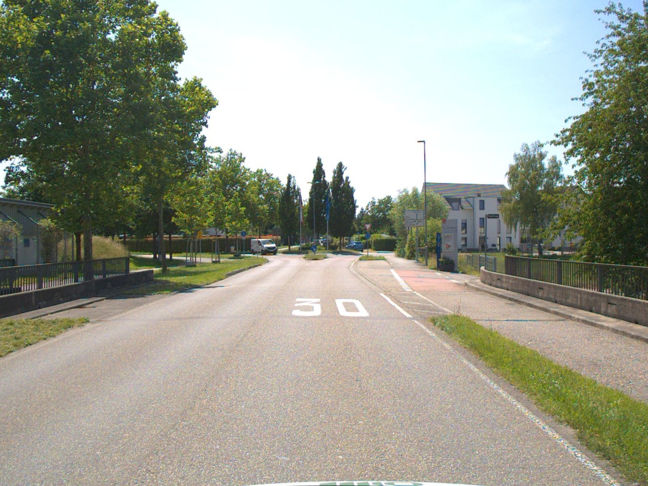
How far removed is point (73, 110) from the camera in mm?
23635

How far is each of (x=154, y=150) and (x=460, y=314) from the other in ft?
52.8

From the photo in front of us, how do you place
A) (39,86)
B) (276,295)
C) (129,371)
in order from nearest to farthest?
(129,371) < (276,295) < (39,86)

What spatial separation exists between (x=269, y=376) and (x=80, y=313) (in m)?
8.82

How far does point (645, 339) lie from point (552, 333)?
4.80 feet

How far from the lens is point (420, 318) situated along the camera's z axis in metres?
12.9

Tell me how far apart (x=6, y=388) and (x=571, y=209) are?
17637 mm

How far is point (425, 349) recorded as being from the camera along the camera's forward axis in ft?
30.0

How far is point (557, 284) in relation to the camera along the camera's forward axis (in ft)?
59.7

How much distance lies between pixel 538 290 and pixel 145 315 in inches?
384

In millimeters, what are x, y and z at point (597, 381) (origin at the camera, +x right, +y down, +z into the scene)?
(3048, 1474, 7239)

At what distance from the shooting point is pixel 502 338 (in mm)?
9798

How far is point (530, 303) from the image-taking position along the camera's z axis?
51.7 feet

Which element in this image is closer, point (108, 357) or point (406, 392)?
point (406, 392)

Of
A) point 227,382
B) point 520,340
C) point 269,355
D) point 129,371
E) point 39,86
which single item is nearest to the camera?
point 227,382

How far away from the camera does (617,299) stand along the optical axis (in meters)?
12.4

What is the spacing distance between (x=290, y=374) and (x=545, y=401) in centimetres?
282

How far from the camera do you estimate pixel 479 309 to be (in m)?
14.8

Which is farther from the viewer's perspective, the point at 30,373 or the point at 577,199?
the point at 577,199

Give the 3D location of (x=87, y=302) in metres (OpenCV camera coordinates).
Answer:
(-6.07, 1.47, 16.93)

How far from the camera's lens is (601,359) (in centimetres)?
882

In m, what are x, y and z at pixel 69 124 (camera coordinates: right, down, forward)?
(-9.18, -4.06, 23.73)
